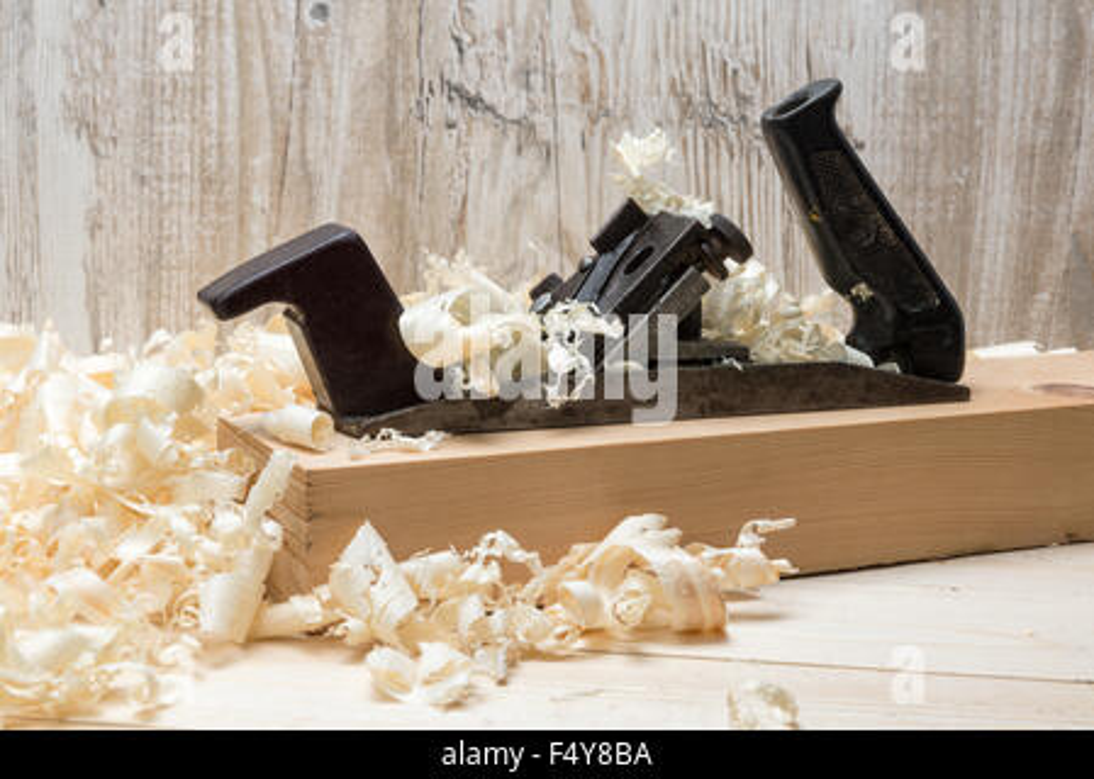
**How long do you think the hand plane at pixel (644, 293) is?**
close to 25.0 centimeters

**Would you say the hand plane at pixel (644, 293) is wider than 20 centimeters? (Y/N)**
N

